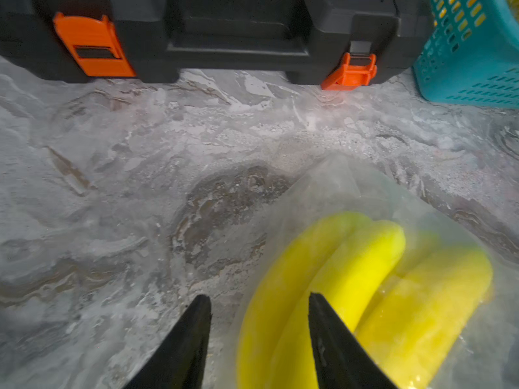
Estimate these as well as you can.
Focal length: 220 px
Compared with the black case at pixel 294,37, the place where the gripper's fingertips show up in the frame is lower.
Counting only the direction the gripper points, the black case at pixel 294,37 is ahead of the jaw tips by 17.1 centimetres.
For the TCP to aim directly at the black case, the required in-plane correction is 3.1 centimetres to the right and 11.0 centimetres up.
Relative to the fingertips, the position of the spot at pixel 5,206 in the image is higher.
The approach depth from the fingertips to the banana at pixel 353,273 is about 2.3 centimetres.
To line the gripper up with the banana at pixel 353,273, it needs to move 5.0 centimetres to the right.
